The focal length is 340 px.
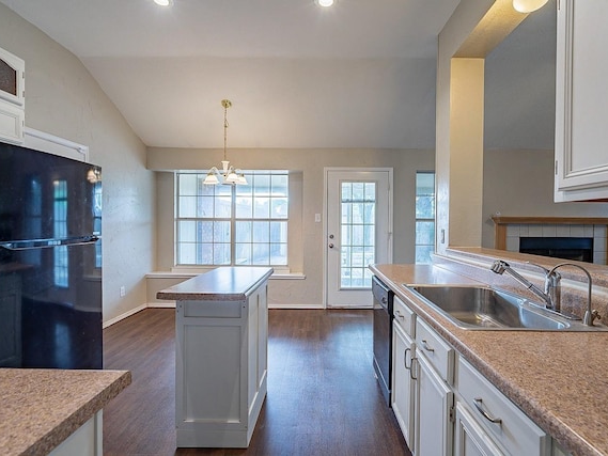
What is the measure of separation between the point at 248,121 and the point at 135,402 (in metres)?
3.15

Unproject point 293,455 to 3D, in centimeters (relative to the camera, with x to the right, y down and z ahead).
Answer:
(-5, 119, 177)

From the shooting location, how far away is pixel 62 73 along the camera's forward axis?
10.6 ft

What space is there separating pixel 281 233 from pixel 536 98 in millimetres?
3575

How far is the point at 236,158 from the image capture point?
15.5 feet

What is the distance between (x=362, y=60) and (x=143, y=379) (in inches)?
133

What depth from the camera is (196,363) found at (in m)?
1.80

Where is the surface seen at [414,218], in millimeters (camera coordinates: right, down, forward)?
(1502, -131, 4552)

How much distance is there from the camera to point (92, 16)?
2815mm

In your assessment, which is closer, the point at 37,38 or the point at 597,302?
the point at 597,302

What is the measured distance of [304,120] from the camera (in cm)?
416

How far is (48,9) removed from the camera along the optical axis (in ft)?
8.99

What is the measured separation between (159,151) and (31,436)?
4.77 m

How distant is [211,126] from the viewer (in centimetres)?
432

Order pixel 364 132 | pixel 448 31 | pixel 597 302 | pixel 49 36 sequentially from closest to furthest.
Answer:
1. pixel 597 302
2. pixel 448 31
3. pixel 49 36
4. pixel 364 132

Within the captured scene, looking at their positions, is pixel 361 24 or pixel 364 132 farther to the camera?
pixel 364 132

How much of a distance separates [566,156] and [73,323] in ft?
8.70

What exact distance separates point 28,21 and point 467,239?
3942mm

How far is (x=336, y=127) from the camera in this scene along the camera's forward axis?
4.27 m

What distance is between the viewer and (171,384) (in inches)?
99.7

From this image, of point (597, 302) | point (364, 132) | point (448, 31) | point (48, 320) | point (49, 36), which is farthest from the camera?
point (364, 132)

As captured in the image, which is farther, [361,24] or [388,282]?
[361,24]

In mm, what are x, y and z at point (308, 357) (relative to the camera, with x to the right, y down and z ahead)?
(43, 1162, 3045)
